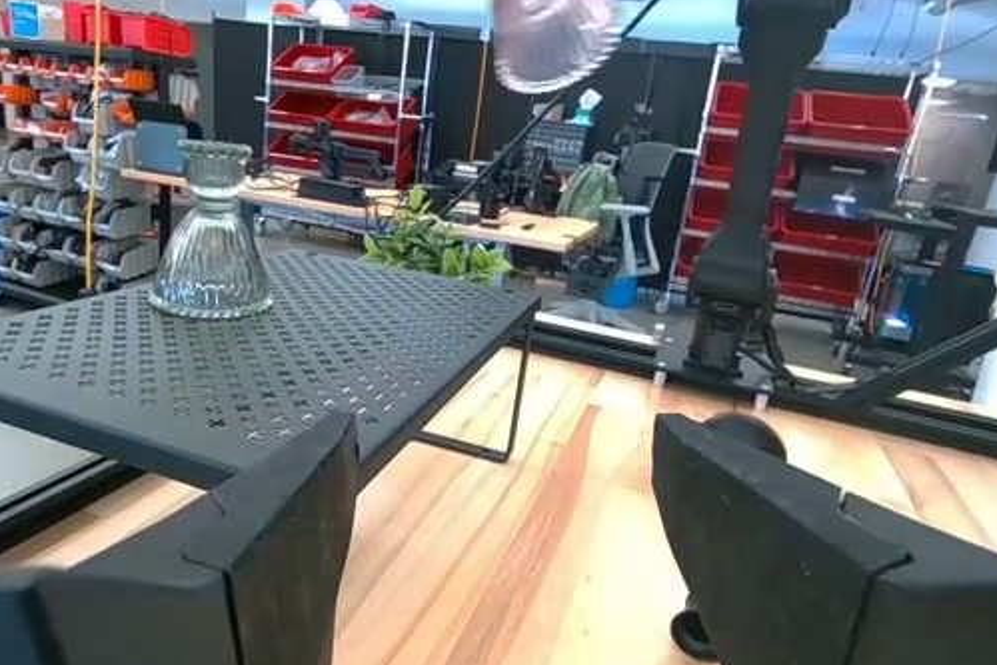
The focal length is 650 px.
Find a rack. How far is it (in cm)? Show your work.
Pixel: (38, 160)
Edge pixels: (64, 42), (82, 271)
Apparent span = √((82 - 64)² + (271 - 42)²) = 230 px
True span ≈ 93.9 cm
Depth = focal length · true span / apparent span = 650 · 93.9 / 230 = 265.4 cm
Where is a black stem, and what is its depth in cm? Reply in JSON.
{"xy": [492, 166], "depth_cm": 238.4}
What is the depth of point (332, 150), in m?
2.534
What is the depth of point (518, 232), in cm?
217.2
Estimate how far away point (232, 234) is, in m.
0.370
